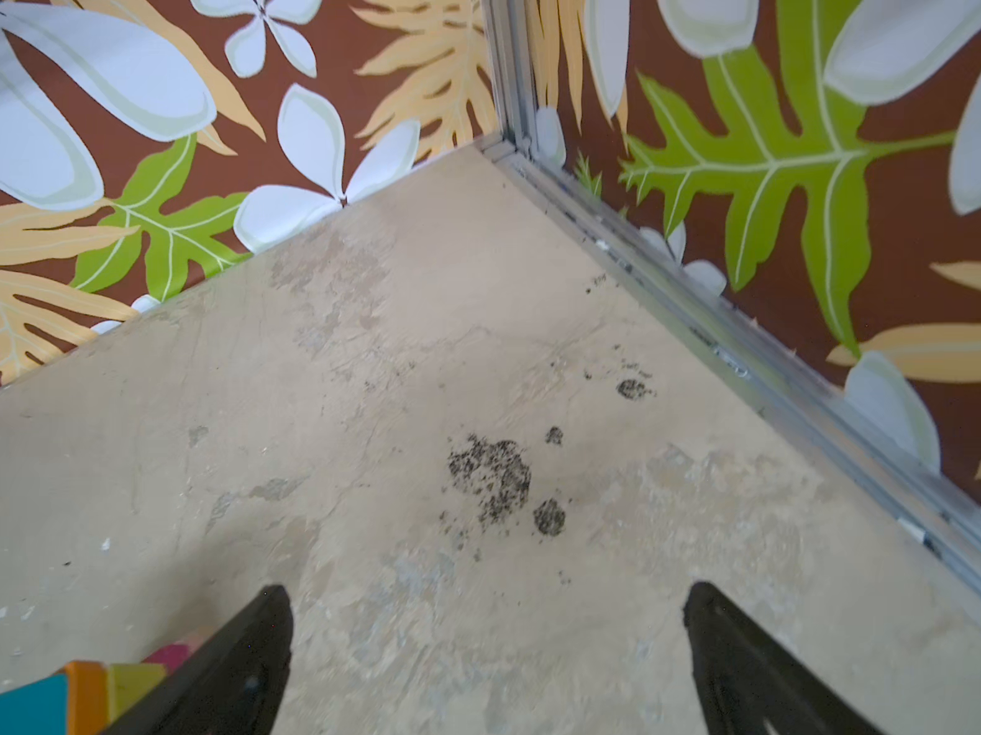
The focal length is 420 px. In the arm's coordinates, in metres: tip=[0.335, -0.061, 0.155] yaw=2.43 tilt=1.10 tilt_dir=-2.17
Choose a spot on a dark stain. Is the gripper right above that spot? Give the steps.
Dark stain: at (488, 469)
Where the gripper would land: (542, 653)
Gap right in the image ≈ -0.026 m
Gap up in the image ≈ 0.093 m
Image right, in the arm's axes = (cos(yaw), sin(yaw)) = (cos(2.43), sin(2.43)) = (-0.757, 0.653)
Image up, in the arm's axes = (-sin(yaw), cos(yaw)) = (-0.653, -0.757)
Move = gap right × image right + gap up × image up = -0.026 × (-0.757, 0.653) + 0.093 × (-0.653, -0.757) = (-0.041, -0.087) m
Goal = tip + move = (0.335, -0.061) + (-0.041, -0.087) = (0.294, -0.148) m
Distance to move = √((-0.041)² + (-0.087)²) = 0.096 m
Lined up (within 0.02 m)? 0.096 ≥ 0.02, so no
